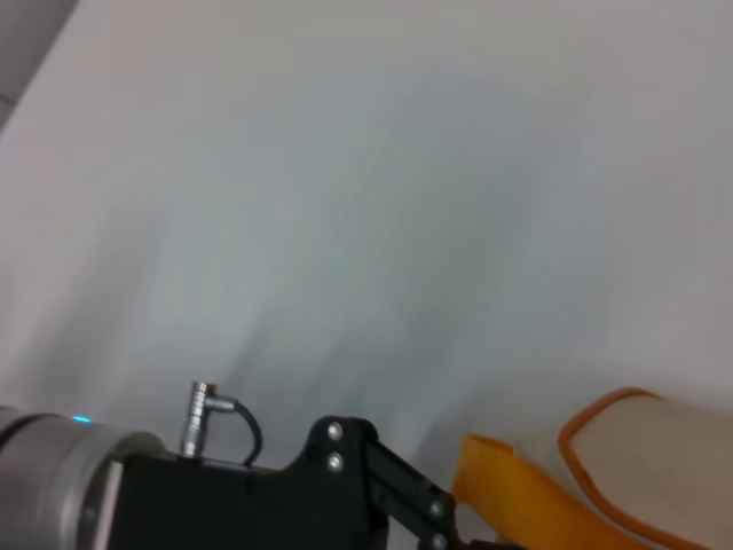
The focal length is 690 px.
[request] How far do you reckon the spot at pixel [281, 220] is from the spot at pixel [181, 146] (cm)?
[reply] Approx. 10.4 centimetres
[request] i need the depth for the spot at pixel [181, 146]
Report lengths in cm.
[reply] Approx. 45.3 centimetres
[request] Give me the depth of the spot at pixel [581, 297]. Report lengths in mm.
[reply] Approx. 309 millimetres
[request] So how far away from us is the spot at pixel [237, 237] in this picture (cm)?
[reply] Approx. 41.1 centimetres
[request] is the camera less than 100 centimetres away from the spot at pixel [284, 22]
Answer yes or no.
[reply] Yes
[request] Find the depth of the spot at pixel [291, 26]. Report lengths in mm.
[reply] Approx. 434 millimetres
